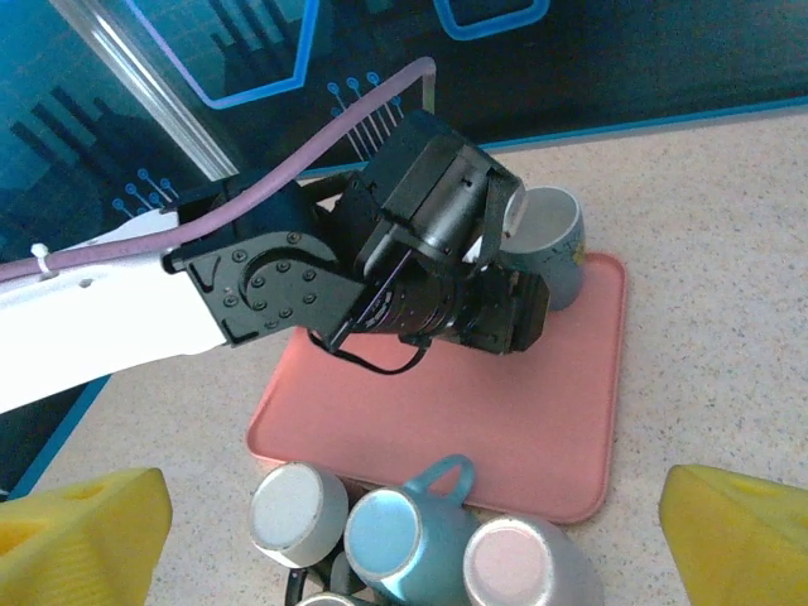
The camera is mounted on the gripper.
Prompt: What translation, sideways and vertical only, points the jaws at the mug @ x=520, y=562? Round it. Answer in a sentence.
Response: The lateral and vertical move bringing the gripper in line with the mug @ x=520, y=562 is 3 inches to the right and 7 inches down.

Prompt: Would moving the gripper 2 inches in its pointing direction leave it still before the mug @ x=520, y=562?
Response: yes

